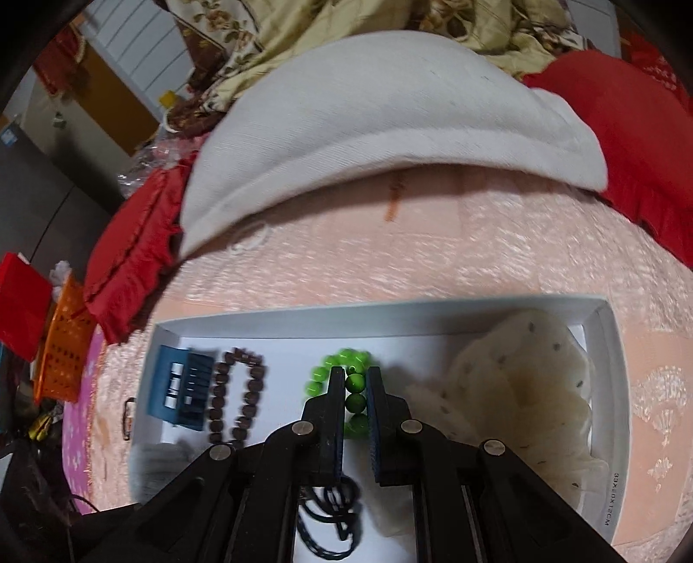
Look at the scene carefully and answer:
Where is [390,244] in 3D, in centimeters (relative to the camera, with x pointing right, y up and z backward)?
(2.9, 4.4, -18.2)

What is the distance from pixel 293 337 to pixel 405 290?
0.08 meters

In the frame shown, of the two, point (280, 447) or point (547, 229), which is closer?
point (280, 447)

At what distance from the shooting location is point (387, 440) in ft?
0.25

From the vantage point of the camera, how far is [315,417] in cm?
8.9

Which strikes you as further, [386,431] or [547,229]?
[547,229]

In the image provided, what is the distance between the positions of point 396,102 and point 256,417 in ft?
0.74

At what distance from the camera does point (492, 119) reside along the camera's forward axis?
0.382 ft

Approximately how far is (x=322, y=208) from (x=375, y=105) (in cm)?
10.8

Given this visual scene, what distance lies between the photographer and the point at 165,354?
0.19 meters

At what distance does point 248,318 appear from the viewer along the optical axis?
165mm

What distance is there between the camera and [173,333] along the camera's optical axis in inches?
8.63

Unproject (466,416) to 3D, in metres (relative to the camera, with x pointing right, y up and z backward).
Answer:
(0.049, -0.045, -0.098)

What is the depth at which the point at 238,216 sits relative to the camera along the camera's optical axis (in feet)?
0.70

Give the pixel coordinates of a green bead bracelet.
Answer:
(346, 362)

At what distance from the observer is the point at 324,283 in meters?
0.19

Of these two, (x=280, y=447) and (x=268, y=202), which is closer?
(x=280, y=447)

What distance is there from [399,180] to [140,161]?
859 millimetres
